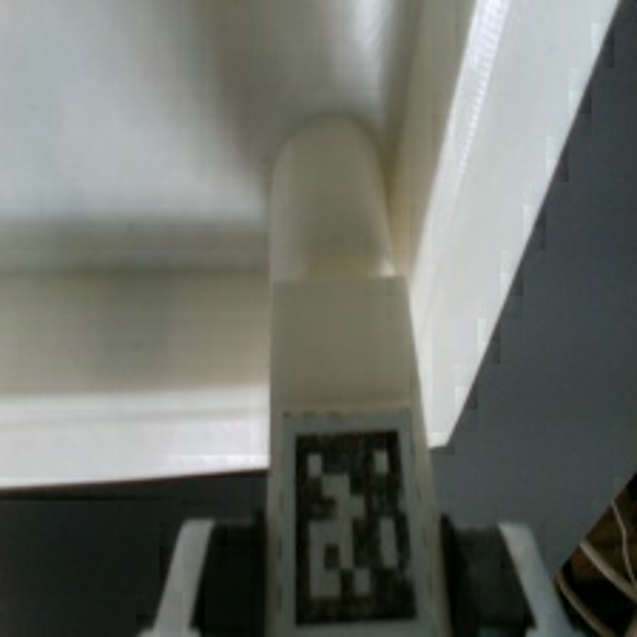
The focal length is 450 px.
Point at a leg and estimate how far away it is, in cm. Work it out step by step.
Location: (336, 314)
Edges: (271, 378), (416, 378)
Span in the image = 416 − 271 = 145 px
Physical span ≈ 2.7 cm
Distance = focal length × physical span ÷ span in the image = 450 × 2.7 ÷ 145 = 8.4 cm
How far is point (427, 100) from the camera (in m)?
0.10
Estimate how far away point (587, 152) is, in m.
0.14
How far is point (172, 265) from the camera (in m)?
0.14
